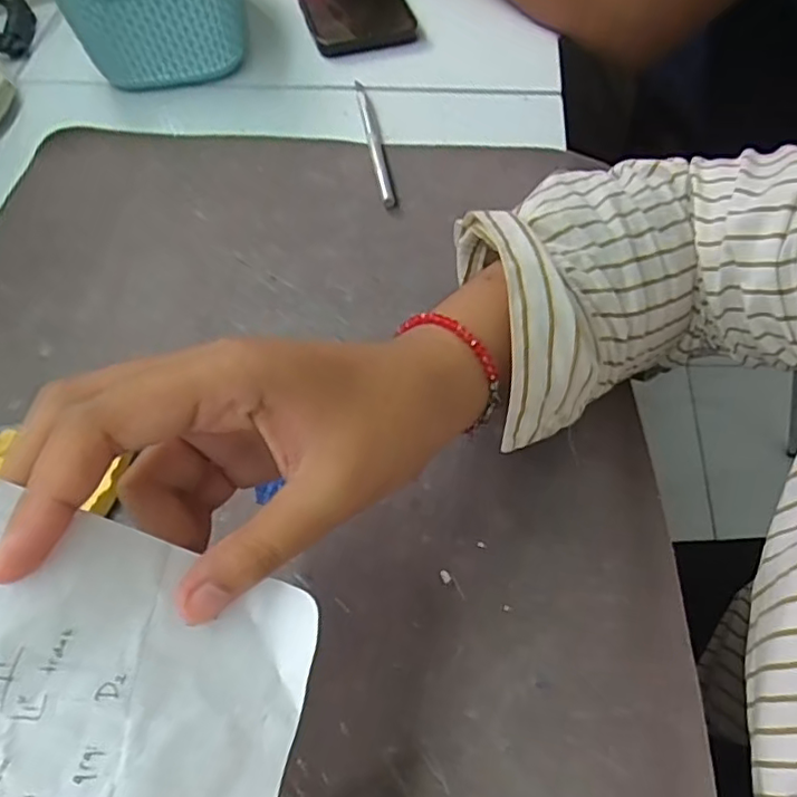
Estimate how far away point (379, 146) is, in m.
0.425
